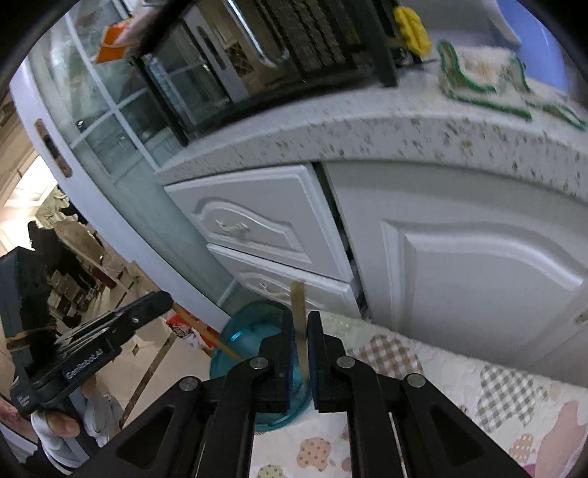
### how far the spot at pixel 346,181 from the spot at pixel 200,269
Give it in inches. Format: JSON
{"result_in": 24.4}

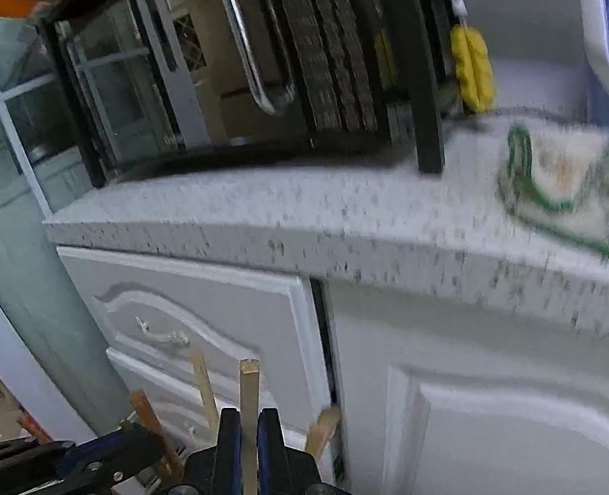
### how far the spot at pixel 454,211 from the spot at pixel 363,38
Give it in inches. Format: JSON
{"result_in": 6.0}

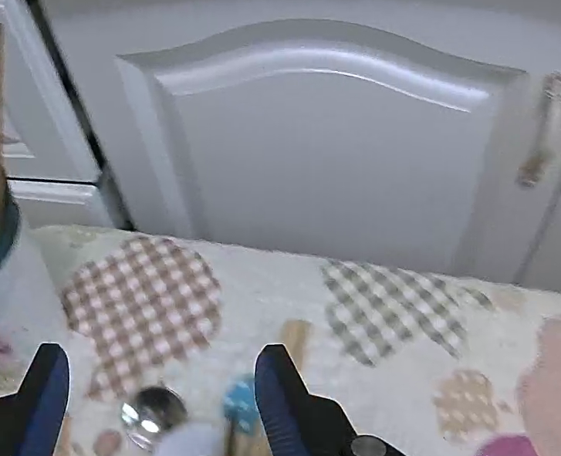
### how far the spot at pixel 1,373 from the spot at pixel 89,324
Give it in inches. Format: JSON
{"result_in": 3.1}

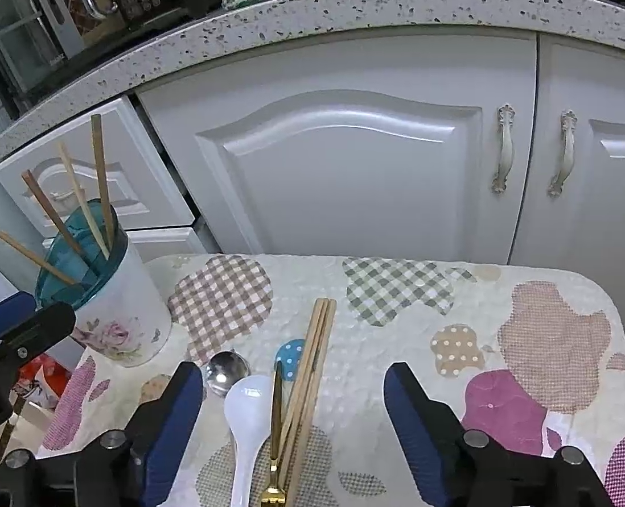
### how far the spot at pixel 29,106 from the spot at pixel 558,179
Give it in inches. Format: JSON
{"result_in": 36.4}

